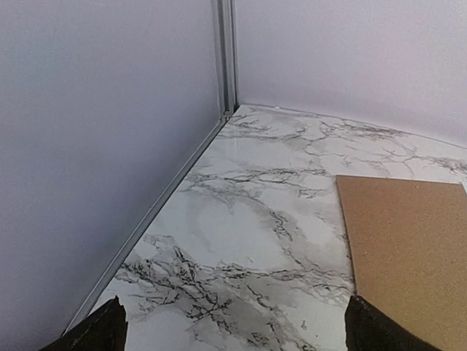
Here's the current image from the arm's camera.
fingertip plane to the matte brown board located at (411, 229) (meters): 0.127
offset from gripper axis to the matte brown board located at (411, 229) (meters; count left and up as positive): [-0.189, -0.058]
